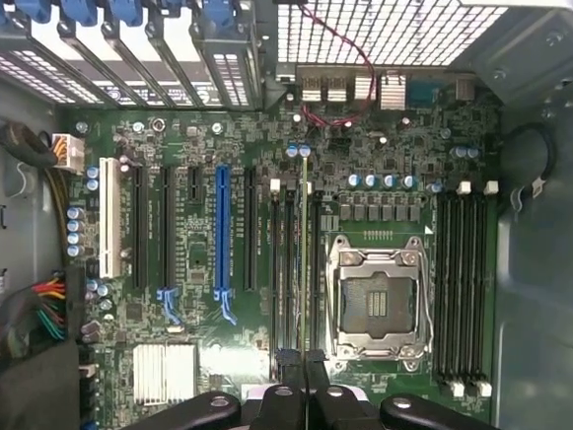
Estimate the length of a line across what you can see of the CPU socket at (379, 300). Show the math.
Actual span ≈ 8.3 cm
Endpoints: (379, 249), (379, 359)
Span in pixels = 359 - 249 = 110 px
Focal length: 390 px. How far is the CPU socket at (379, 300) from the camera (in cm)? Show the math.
Depth = focal length · actual span / span in pixels = 390 · 8.3 / 110 = 29.4 cm
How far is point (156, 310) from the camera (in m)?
0.293
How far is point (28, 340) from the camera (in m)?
0.256
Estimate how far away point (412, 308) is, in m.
0.294
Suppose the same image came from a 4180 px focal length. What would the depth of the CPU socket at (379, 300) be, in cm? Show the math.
Depth = focal length · actual span / span in pixels = 4180 · 8.3 / 110 = 315.4 cm
